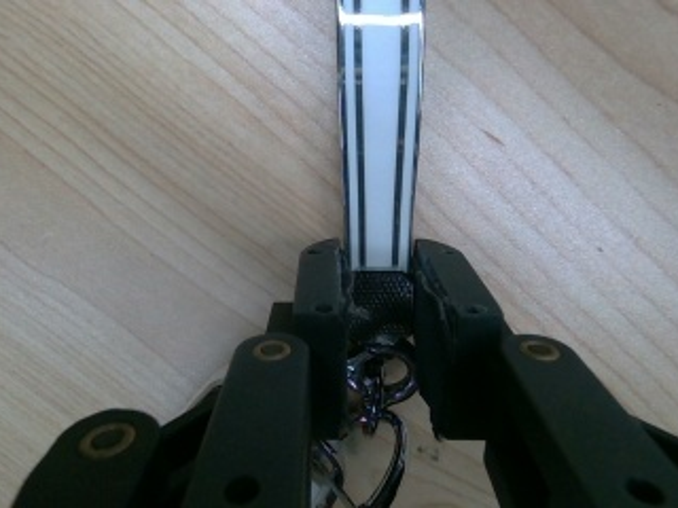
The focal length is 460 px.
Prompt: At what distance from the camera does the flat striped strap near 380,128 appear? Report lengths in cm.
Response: Approximately 7.9 cm.

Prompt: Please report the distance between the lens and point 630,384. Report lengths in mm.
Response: About 111 mm from the camera.

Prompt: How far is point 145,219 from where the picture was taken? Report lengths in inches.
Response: Approximately 4.3 in.

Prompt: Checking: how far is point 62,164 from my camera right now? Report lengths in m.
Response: That's 0.109 m.

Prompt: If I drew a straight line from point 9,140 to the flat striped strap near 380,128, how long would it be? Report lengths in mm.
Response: Just about 91 mm.

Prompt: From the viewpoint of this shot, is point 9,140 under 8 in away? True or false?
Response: True

